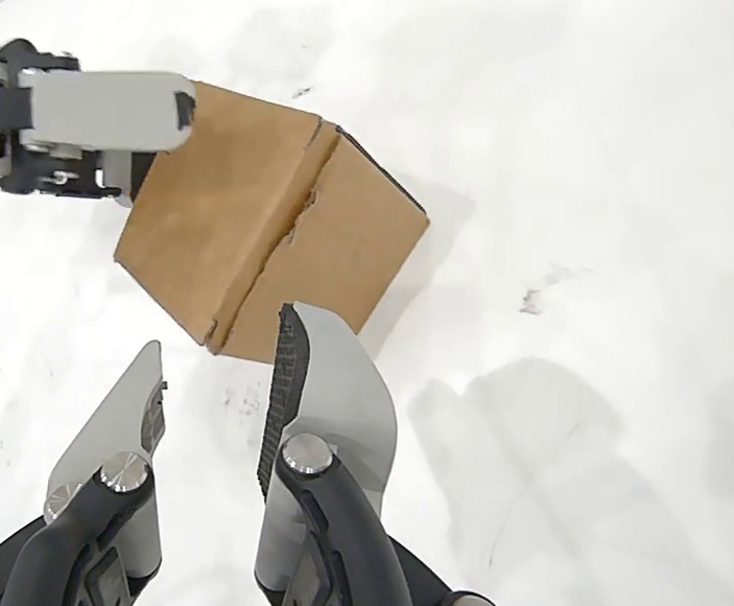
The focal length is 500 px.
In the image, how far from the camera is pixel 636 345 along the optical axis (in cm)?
18.8

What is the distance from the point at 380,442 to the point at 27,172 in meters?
0.145

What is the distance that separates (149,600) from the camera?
0.249 meters

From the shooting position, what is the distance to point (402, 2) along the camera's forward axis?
257mm

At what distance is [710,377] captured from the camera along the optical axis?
17.8cm

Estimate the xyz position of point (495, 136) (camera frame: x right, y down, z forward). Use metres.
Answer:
(0.047, -0.065, 0.224)

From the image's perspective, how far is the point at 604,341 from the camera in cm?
19.3

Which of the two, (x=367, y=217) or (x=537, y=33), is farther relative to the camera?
(x=537, y=33)

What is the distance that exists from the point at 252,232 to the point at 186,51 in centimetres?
23.5

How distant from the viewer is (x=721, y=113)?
0.193 m

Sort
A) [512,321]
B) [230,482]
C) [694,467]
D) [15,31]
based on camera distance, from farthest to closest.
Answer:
1. [15,31]
2. [230,482]
3. [512,321]
4. [694,467]

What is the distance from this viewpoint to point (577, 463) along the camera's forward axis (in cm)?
18.7

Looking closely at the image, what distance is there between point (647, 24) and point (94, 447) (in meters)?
0.231

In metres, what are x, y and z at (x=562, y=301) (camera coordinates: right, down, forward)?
(0.065, 0.001, 0.200)

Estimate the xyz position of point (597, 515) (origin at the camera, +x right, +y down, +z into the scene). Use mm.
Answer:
(72, 70, 181)

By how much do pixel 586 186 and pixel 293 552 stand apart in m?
0.173

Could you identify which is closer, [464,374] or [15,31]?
[464,374]

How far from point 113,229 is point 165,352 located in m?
0.113

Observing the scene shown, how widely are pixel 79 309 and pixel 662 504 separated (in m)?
0.345

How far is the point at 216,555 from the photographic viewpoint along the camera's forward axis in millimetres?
237

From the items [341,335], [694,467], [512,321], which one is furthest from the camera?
[512,321]

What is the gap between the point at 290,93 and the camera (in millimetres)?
277

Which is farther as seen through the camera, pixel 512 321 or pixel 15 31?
pixel 15 31
